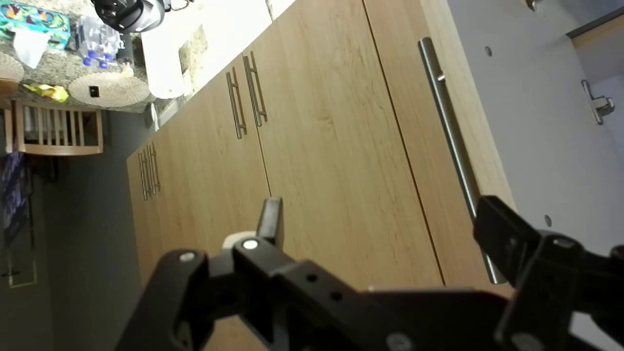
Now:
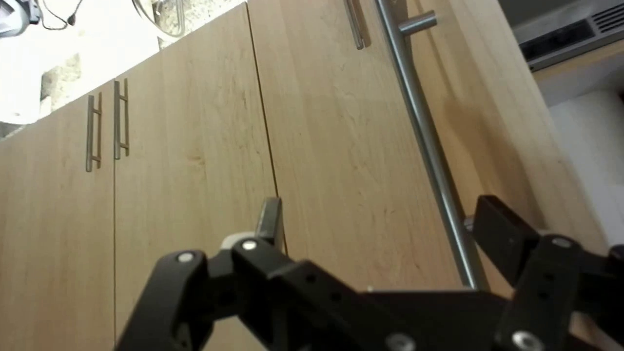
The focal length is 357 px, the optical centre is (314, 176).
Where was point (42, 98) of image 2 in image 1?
[183, 72]
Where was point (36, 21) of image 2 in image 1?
[168, 9]
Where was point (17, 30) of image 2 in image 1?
[157, 22]
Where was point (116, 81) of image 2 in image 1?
[244, 56]
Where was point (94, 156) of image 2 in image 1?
[241, 124]
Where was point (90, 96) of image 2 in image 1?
[227, 73]
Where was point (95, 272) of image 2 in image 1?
[260, 218]
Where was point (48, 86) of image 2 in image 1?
[184, 60]
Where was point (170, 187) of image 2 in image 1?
[307, 146]
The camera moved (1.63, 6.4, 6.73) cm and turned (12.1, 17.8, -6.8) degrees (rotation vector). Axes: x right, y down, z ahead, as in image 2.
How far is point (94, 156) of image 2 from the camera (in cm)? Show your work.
In image 1: (241, 124)
Lens distortion: small
With the camera's turn undone = (241, 124) rotated by (-12.1, -17.8, 6.8) degrees = (118, 182)
Disparity in y = 182 - 156 = 26 px
Pixels from centre = 182 - 176 = 6 px
Depth = (focal length · move down - pixels from centre · move ahead) / disparity = (357 · 6.4 - 6 · 6.73) / 26 = (2284.8 - 40.38) / 26 = 2244.42 / 26 = 86.3 cm
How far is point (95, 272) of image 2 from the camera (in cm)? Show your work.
In image 1: (260, 218)
Lens distortion: small
With the camera's turn undone = (260, 218) rotated by (-12.1, -17.8, 6.8) degrees = (120, 292)
Disparity in x = 120 - 95 = 25 px
Pixels from centre = 120 - 314 = -194 px
Depth = (focal length · move right - pixels from centre · move ahead) / disparity = (357 · 1.63 - (-194) · 6.73) / 25 = (581.91 - (-1305.62)) / 25 = 1887.53 / 25 = 75.5 cm
